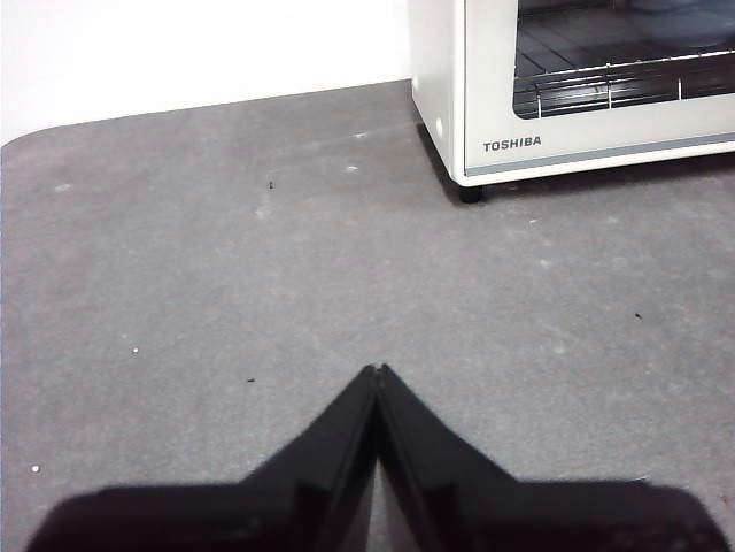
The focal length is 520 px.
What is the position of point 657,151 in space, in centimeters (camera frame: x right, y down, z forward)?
(20.7, -9.2, 38.6)

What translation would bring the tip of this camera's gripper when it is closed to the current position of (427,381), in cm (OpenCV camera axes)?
(2.7, 2.7, 13.6)

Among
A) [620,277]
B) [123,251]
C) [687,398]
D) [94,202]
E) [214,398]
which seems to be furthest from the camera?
[94,202]

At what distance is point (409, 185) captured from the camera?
1.485ft

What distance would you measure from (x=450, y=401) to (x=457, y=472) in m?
0.181

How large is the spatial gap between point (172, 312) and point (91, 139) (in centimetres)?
40.2

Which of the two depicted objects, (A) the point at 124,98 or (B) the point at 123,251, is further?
(A) the point at 124,98

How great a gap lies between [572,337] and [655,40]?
8.54 inches

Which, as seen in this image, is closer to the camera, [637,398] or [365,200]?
[637,398]

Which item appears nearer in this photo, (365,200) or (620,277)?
(620,277)

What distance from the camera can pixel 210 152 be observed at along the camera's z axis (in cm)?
55.4

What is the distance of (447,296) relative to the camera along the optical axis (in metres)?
0.325

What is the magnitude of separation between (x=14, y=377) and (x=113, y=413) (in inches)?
3.05

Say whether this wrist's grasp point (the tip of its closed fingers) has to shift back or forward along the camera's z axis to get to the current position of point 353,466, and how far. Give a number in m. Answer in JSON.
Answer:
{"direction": "back", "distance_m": 0.044}

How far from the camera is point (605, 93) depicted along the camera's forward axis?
1.192ft

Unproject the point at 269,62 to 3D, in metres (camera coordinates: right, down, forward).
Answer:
(-0.137, -0.274, 0.670)

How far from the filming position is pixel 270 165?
20.26 inches

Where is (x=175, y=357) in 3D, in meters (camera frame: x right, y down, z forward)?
(-0.116, 0.046, 0.302)

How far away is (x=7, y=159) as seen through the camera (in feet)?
1.957

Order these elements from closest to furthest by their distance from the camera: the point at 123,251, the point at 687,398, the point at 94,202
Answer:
the point at 687,398
the point at 123,251
the point at 94,202

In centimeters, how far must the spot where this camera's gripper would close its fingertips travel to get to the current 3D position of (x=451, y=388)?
14.0

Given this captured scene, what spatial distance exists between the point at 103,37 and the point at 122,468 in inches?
22.76

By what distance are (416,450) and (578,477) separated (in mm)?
162

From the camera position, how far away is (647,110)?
0.370m

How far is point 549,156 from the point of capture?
0.383 meters

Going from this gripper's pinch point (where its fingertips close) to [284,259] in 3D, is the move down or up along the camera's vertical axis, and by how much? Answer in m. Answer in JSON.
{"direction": "up", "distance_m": 0.040}

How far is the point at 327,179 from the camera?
1.562ft
